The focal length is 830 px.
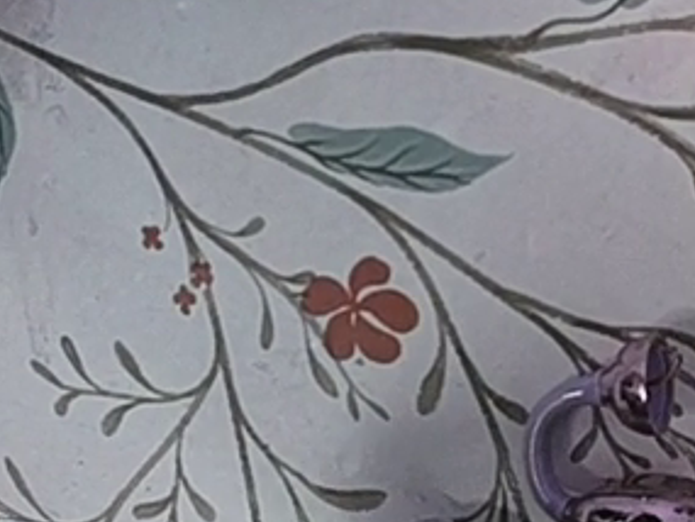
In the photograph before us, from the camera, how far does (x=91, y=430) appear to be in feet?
0.433

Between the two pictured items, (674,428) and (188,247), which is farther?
(188,247)

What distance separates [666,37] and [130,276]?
0.277ft

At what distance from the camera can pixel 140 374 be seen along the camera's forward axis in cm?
12.7

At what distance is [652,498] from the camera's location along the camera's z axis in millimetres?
88

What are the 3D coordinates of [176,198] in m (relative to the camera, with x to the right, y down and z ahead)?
(-0.025, -0.009, 0.121)

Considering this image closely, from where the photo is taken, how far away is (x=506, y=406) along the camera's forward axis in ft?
0.355

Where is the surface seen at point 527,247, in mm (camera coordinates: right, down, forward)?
(23, -2, 105)

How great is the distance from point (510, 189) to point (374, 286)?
0.023m

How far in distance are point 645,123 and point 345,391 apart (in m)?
0.054

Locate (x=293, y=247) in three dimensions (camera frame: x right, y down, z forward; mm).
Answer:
(-7, -2, 116)

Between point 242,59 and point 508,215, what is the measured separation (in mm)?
43

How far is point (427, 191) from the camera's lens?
0.108 metres

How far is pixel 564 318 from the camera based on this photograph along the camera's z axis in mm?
104

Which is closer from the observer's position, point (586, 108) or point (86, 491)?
point (586, 108)

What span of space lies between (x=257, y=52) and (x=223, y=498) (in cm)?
6.7

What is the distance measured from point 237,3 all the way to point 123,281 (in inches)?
1.80

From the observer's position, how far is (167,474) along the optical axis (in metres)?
0.128

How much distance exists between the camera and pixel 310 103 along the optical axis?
0.368 ft

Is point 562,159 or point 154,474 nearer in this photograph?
point 562,159

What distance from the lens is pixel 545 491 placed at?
10.6 centimetres
